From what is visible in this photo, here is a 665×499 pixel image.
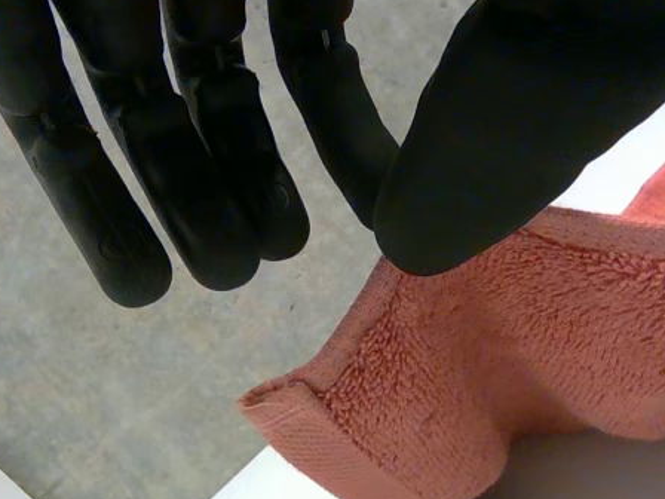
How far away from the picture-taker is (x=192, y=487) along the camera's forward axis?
64.8cm

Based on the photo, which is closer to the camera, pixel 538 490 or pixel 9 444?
pixel 538 490

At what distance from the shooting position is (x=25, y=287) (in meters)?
0.610

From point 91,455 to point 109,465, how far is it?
0.023 m

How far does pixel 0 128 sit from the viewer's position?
606mm

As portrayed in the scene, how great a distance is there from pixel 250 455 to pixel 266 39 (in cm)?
47.7

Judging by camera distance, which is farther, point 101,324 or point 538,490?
point 101,324

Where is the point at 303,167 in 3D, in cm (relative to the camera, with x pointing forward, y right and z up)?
(67.9, -3.4, 9.4)

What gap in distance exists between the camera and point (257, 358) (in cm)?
66.6

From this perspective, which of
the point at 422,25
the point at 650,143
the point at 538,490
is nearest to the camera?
the point at 538,490

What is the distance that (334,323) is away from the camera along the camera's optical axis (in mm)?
687

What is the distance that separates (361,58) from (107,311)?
40.9 centimetres

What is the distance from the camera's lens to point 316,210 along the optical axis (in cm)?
68.3

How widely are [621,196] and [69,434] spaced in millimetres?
612

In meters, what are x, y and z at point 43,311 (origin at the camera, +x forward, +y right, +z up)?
(0.614, -0.317, -0.067)

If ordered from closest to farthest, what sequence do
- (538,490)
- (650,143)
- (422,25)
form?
(538,490) < (650,143) < (422,25)

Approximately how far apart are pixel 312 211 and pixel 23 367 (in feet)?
1.207

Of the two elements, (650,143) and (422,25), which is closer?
(650,143)

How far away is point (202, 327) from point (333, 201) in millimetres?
210

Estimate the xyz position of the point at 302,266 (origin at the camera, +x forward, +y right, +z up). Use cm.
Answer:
(67.8, -3.6, -2.1)

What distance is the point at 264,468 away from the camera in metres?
0.609

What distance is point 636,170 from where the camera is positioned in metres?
0.569

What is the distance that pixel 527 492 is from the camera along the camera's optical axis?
0.952ft
